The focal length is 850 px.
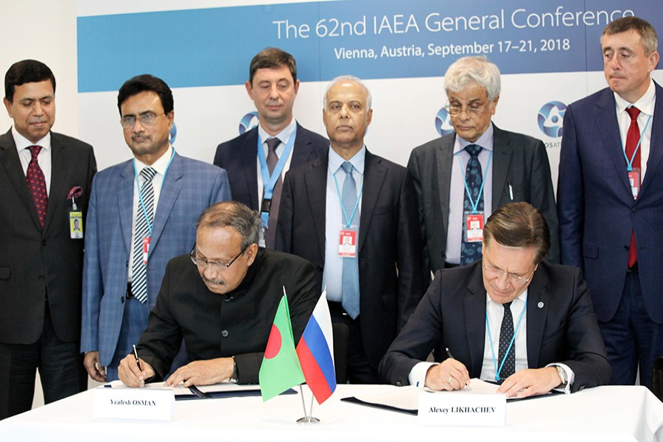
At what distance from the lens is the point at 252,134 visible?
16.0 ft

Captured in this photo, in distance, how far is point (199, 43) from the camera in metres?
5.36

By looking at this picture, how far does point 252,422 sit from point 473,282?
3.88 feet

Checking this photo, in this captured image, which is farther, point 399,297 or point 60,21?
point 60,21

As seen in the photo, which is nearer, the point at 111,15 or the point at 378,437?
the point at 378,437

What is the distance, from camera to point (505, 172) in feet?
13.8

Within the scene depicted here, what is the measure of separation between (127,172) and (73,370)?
1.10 metres

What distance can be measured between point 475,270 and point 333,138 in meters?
1.22

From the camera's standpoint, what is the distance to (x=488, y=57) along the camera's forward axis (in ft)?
16.5

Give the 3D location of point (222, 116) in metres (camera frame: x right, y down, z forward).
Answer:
(-0.68, -0.66, 5.35)

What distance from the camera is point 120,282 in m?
4.18

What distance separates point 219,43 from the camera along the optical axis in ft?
17.5

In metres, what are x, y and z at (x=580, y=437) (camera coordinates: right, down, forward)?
(0.66, 0.58, 2.26)

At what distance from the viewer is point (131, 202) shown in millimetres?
4285

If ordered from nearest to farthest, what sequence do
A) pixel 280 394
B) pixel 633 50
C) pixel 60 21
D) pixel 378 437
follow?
pixel 378 437 → pixel 280 394 → pixel 633 50 → pixel 60 21

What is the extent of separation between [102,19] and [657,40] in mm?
3368

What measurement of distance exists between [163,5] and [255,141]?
1254 mm

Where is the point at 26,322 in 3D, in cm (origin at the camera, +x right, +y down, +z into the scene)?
(-158, 53, 441)

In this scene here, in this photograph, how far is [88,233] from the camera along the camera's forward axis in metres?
4.37

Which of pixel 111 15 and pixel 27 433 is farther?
pixel 111 15

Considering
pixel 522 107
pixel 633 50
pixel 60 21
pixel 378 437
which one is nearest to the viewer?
pixel 378 437

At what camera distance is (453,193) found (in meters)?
4.27

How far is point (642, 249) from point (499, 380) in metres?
1.34
